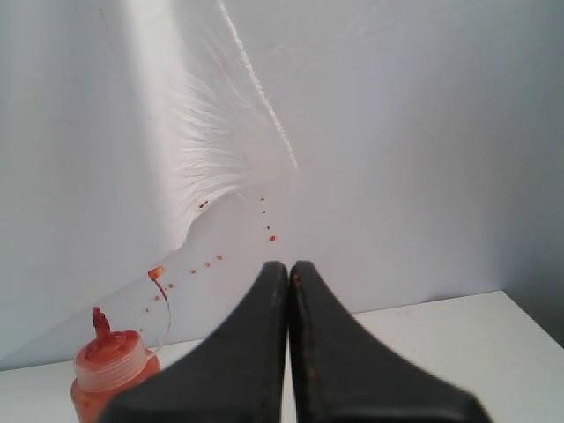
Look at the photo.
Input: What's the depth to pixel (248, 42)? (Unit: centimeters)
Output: It's roughly 56.0 centimeters from the lens.
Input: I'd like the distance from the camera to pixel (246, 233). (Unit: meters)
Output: The depth is 0.642 meters.
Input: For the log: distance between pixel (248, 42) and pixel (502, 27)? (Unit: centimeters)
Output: I get 32.9 centimeters.
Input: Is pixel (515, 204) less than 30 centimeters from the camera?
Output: nope
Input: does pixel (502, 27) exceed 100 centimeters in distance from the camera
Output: nope
